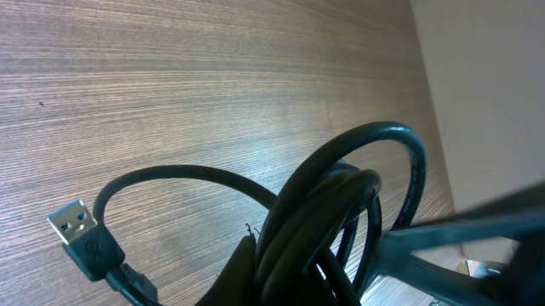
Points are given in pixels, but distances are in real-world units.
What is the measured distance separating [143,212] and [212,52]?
215mm

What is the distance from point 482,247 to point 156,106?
90.1 cm

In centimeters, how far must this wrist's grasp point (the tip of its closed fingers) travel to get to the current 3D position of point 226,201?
25.9

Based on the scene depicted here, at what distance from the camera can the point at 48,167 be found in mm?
242

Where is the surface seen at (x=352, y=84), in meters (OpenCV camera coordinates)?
(0.159, -0.138, 0.547)

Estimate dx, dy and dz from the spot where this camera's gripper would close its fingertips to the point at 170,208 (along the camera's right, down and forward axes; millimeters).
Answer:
(-112, 27, 208)

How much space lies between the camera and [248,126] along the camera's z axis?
0.380m

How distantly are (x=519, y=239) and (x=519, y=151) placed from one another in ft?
2.420

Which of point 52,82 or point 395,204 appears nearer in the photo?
point 52,82

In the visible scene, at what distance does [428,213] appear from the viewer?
68.5 centimetres

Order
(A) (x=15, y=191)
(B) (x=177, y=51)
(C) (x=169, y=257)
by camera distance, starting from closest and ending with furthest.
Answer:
(A) (x=15, y=191), (C) (x=169, y=257), (B) (x=177, y=51)

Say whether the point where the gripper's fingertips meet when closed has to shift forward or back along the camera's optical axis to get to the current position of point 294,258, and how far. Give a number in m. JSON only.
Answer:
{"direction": "back", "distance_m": 0.026}

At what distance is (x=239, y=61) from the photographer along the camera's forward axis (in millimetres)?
385

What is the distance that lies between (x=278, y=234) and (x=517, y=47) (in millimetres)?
817

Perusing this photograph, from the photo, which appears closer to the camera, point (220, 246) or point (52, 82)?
point (52, 82)

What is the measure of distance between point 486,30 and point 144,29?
75.7 centimetres

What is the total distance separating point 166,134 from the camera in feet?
1.017

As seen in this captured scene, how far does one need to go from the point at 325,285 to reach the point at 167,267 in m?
0.279

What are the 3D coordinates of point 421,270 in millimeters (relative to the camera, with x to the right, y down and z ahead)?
(59, 47, 109)

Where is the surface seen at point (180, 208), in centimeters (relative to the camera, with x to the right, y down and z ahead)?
(-10.4, 6.2, 31.0)

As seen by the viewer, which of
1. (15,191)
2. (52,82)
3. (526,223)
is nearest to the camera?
(526,223)

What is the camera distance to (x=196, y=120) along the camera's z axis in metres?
0.335

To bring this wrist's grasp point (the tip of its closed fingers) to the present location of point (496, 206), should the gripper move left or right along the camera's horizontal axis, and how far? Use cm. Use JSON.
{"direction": "right", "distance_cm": 8.4}

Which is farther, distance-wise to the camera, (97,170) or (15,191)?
(97,170)

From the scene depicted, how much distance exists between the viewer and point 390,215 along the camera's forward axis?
22.63 inches

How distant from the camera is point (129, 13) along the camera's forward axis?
30.1cm

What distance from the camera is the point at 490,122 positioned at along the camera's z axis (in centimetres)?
68.2
